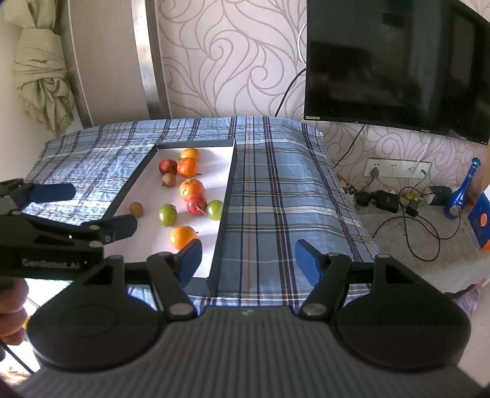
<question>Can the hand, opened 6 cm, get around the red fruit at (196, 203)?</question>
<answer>yes</answer>
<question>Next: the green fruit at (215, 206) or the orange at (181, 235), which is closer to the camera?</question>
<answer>the orange</answer>
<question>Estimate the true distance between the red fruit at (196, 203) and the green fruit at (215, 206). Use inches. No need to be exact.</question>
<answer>1 in</answer>
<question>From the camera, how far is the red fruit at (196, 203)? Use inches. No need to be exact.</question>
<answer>12 in</answer>
